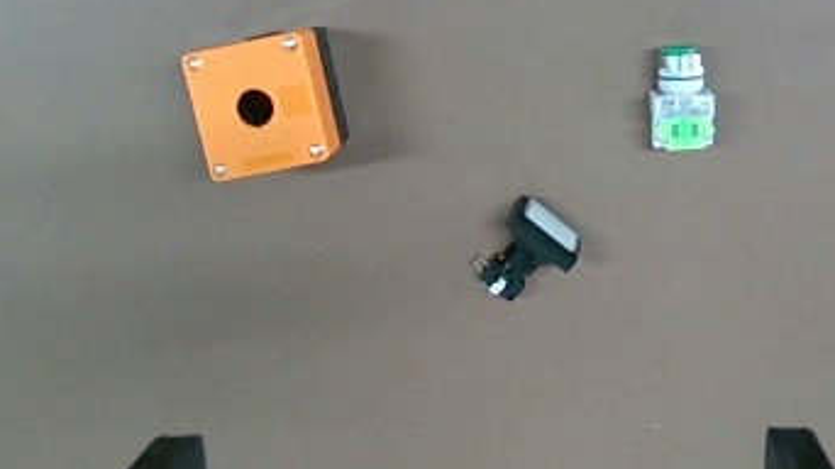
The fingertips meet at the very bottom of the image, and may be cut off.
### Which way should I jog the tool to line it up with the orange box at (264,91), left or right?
It's left for the orange box at (264,91).

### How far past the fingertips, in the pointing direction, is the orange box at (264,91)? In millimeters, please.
Estimated 390mm.

